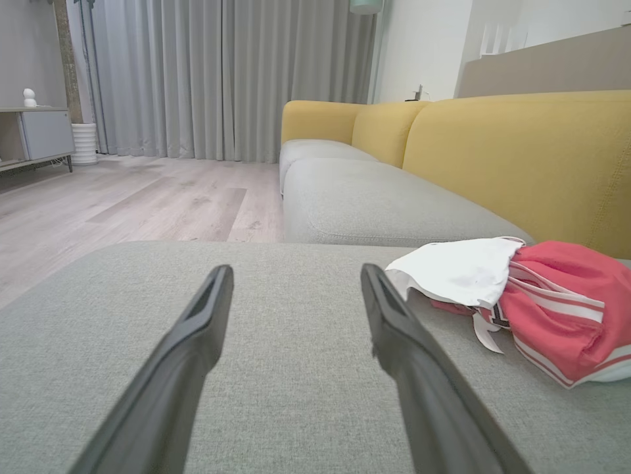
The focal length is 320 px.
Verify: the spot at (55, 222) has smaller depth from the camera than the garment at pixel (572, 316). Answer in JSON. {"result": false}
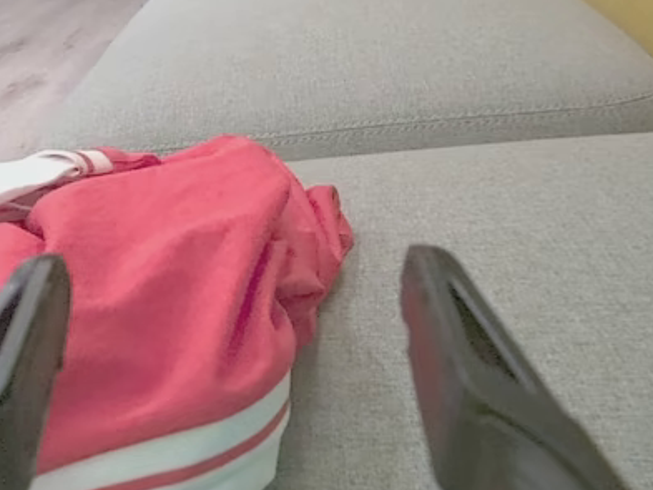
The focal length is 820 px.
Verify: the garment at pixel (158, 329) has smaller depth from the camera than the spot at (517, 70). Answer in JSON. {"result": true}
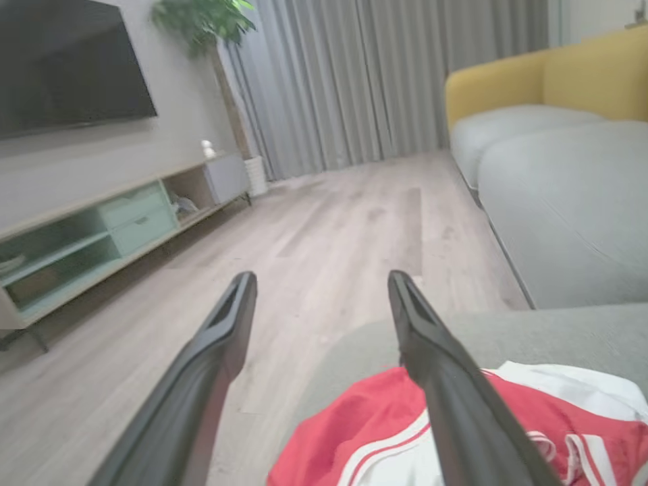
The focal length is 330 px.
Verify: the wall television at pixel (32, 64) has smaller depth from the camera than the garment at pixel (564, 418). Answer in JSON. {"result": false}
